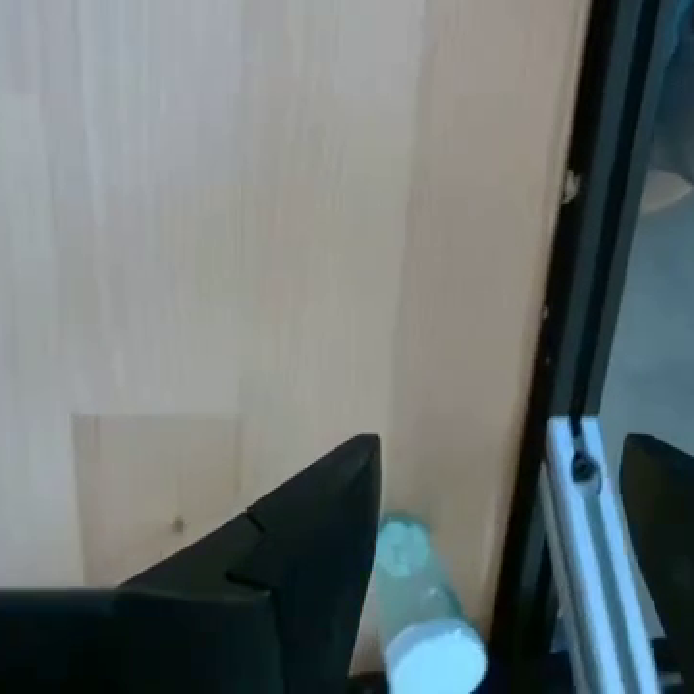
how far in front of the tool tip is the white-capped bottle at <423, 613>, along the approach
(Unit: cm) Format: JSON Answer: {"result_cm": 4.1}
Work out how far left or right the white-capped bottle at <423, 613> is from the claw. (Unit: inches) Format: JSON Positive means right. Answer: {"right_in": -0.6}
